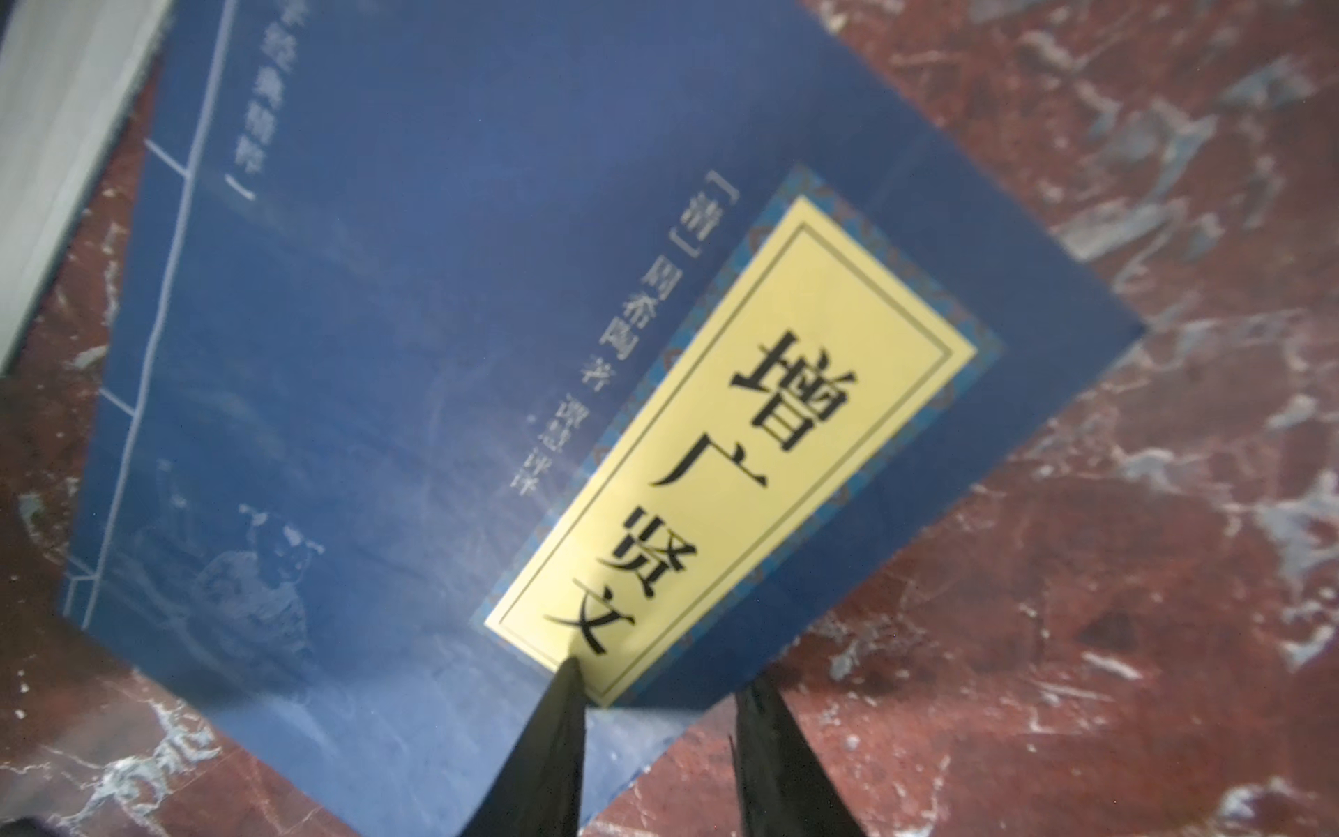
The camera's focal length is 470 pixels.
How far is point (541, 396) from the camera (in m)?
0.077
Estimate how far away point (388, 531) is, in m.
0.092
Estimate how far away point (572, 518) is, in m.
0.083
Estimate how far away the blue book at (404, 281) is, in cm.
7.5
